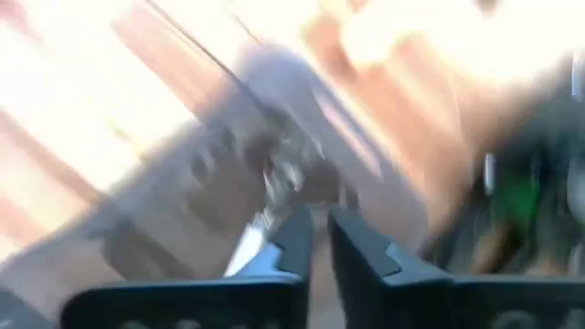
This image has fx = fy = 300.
[request] How far does point (206, 167) lie from the point of view of this shot, in centimeters?
[reply] Roughly 22.8 centimeters from the viewpoint.
[request] How far does point (483, 296) lie from the point of view of this shot, in centimeters?
[reply] Roughly 3.5 centimeters from the viewpoint.
[request] How far does point (136, 260) lie from the point of view of this shot, in centimeters?
[reply] Roughly 22.6 centimeters from the viewpoint.
[request] How far does point (38, 40) lie from the point of view of this shot, in centimeters?
[reply] Roughly 21.1 centimeters from the viewpoint.
[request] How far does point (182, 78) lie from the point of view of this shot, in centimeters?
[reply] Roughly 22.4 centimeters from the viewpoint.
